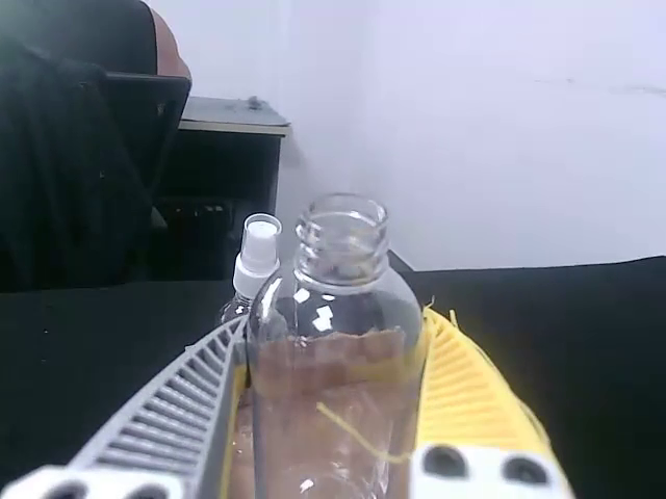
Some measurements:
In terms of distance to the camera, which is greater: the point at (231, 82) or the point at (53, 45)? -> The point at (231, 82).
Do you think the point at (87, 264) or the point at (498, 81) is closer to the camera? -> The point at (87, 264).
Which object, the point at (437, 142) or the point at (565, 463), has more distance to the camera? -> The point at (437, 142).
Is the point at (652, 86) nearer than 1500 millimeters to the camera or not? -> Yes.
